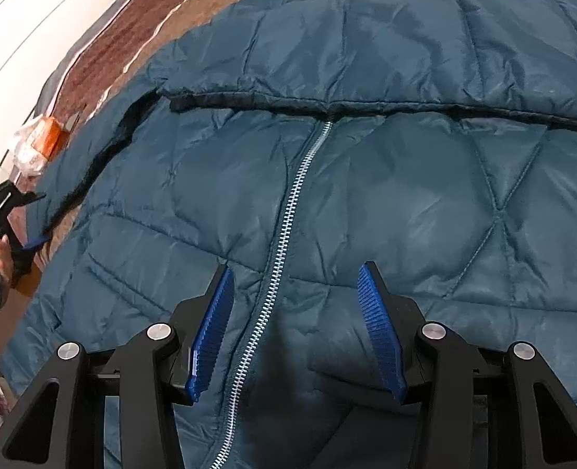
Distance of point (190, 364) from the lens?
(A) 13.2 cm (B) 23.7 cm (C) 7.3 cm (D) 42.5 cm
(C)
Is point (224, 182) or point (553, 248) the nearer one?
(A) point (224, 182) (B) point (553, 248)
(B)
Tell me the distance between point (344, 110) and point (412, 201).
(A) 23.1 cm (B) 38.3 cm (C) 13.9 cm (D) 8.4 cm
(D)
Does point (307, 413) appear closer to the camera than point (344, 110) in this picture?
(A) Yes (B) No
(A)
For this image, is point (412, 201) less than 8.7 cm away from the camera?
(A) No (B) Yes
(A)
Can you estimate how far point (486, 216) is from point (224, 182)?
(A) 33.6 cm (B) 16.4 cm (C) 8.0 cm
(B)
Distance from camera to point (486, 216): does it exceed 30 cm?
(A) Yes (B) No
(B)
